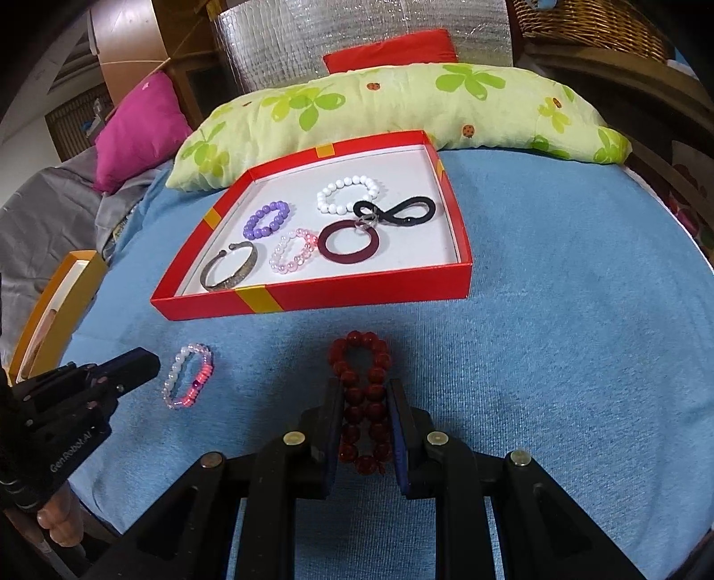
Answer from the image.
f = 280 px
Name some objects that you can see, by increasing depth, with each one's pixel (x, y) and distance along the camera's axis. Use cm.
red box tray: [451, 280]; 15.2 cm
pink and white bracelet: [188, 400]; 15.8 cm
dark red bangle: [357, 257]; 19.7 cm
silver cuff bracelet: [243, 271]; 21.8 cm
pink and white bracelet: [311, 241]; 22.1 cm
black hair tie: [367, 210]; 23.6 cm
white bead bracelet: [373, 189]; 24.5 cm
purple bead bracelet: [251, 232]; 25.3 cm
yellow floral pillow: [458, 105]; 26.1 cm

